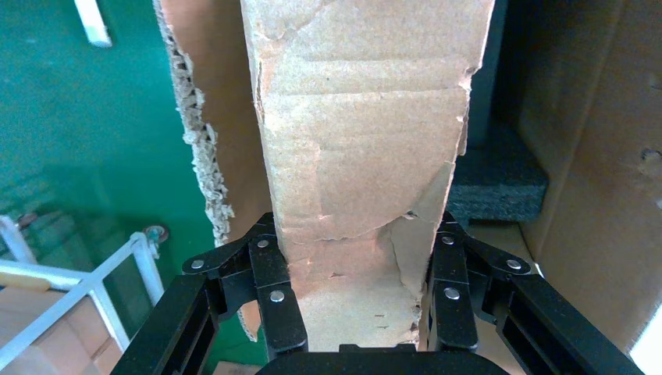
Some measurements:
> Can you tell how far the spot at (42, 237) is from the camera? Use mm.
about 1734 mm
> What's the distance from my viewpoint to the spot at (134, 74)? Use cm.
about 113 cm
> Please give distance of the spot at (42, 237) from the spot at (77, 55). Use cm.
about 112 cm
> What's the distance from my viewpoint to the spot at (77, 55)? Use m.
about 1.14 m
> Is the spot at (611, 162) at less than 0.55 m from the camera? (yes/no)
yes
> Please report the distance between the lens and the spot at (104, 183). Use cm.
about 143 cm
